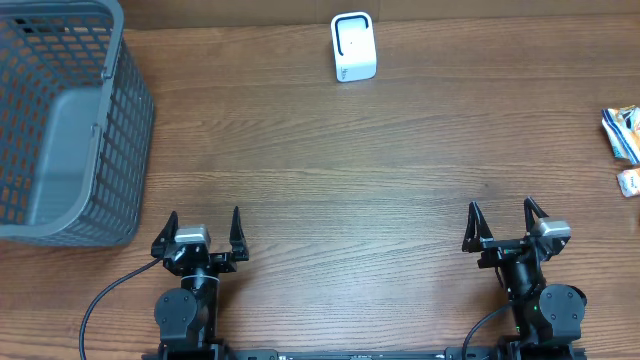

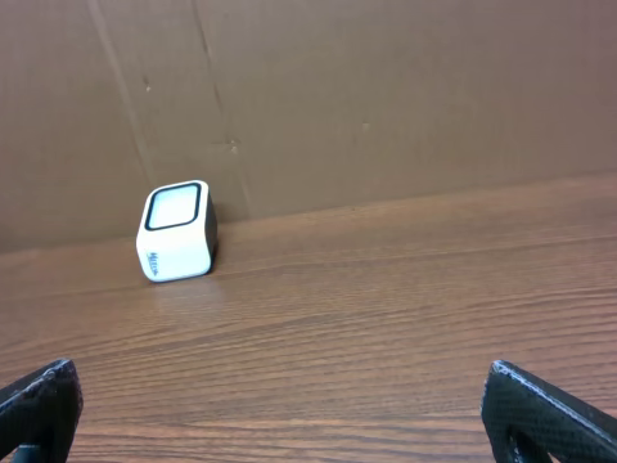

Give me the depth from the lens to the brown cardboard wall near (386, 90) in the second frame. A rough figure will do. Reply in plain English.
It's roughly 561 mm from the lens.

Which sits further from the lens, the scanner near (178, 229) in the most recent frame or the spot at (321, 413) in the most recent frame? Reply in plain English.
The farther one is the scanner near (178, 229) in the most recent frame.

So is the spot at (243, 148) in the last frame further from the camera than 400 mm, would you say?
Yep.

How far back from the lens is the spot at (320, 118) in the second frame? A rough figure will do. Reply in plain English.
583 mm, roughly.

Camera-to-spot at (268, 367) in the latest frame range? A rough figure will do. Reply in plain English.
358 mm from the camera.

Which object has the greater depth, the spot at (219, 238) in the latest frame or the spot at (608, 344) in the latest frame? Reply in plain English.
The spot at (219, 238) in the latest frame is further.

